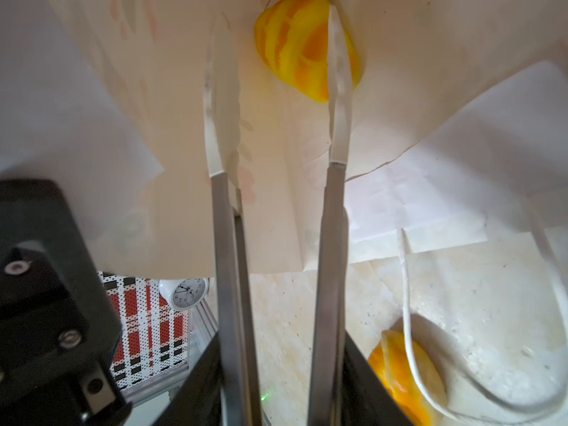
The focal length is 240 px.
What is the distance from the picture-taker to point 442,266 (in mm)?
148

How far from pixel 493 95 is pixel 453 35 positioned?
0.127 ft

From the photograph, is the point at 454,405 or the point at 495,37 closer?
the point at 495,37

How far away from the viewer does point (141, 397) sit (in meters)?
0.608

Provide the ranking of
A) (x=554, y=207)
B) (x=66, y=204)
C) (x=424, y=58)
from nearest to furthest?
(x=66, y=204) < (x=554, y=207) < (x=424, y=58)

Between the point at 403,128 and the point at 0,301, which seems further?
the point at 403,128

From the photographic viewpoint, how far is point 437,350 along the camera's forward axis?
0.510ft

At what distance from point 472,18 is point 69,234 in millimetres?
199

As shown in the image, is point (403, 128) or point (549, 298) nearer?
point (549, 298)

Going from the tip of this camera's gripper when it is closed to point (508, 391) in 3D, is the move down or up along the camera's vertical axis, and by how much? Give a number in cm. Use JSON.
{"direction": "down", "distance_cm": 3.9}

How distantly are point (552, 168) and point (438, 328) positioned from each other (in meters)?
0.100

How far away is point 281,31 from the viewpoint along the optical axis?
18.1 cm

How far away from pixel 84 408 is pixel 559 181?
22.6cm

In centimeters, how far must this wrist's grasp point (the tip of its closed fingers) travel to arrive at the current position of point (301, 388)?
22.5

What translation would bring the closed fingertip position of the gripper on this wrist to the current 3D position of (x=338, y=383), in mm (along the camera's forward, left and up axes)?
(-27, -19, 4)

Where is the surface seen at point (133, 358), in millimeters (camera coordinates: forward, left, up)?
(583, 372, -336)

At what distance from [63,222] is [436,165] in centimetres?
17.5

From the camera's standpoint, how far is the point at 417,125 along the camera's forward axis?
0.149 m

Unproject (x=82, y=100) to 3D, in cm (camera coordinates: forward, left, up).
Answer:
(5.7, 5.0, 2.6)

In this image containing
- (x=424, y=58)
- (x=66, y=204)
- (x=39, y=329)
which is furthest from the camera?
(x=424, y=58)

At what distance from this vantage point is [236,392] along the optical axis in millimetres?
67

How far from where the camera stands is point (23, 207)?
0.059 metres

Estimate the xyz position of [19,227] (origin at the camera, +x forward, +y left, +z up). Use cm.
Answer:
(6.1, 7.0, -0.3)

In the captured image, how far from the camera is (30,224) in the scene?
0.062 metres

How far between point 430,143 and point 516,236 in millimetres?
62

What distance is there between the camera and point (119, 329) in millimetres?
106

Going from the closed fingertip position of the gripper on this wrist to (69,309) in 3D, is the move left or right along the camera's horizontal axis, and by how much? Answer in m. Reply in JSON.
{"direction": "left", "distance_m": 0.084}
